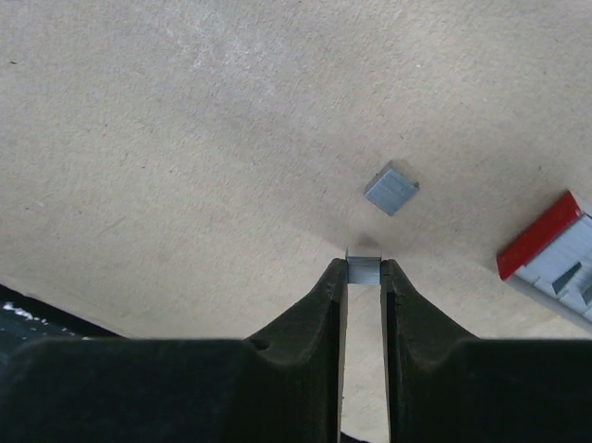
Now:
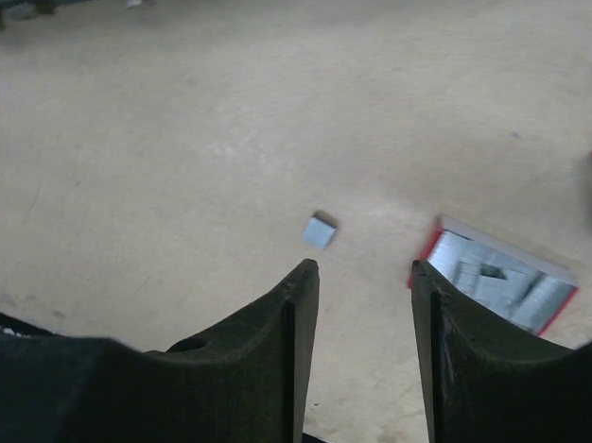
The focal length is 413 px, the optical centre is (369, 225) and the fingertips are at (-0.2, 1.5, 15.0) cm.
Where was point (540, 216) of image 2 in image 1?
out of view
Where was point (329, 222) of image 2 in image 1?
[409, 178]
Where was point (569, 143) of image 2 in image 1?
out of view
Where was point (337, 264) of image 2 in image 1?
[402, 234]
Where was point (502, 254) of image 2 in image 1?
out of view
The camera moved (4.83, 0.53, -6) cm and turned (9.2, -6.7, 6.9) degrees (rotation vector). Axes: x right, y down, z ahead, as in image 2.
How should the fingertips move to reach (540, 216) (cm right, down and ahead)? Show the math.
Match in image 1: out of view, so can't triangulate
Depth ≈ 18.2 cm
Right of the camera = (x - centre x) * depth / focal length = (540 - 369) * 18.2 / 413 = 7.5 cm
Down from the camera = (y - centre y) * depth / focal length = (216 - 225) * 18.2 / 413 = -0.4 cm
Offset = (right, down, depth) - fingertips = (7.5, -0.4, 18.2) - (-0.2, 1.5, 15.0) = (7.7, -1.9, 3.2) cm
Is that point where the fingertips would close? no
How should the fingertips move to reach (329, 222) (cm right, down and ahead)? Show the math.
Match in image 1: (409, 178)
Lens distortion: small
Corrected for the turn = (409, 178) rotated by (-9.2, 6.7, -6.9) degrees = (456, 237)
Disparity in x = 456 - 329 = 127 px
Pixels from centre = 456 - 369 = 87 px
Depth = (focal length * move right - pixels from centre * move ahead) / disparity = (413 * 4.83 - 87 * (-6)) / 127 = (1994.79 - (-522)) / 127 = 2516.79 / 127 = 19.8 cm
Right of the camera = (x - centre x) * depth / focal length = (329 - 369) * 19.8 / 413 = -1.9 cm
Down from the camera = (y - centre y) * depth / focal length = (222 - 225) * 19.8 / 413 = -0.1 cm
Offset = (right, down, depth) - fingertips = (-1.9, -0.1, 19.8) - (-0.2, 1.5, 15.0) = (-1.7, -1.6, 4.8) cm
Is that point where the fingertips would close? no
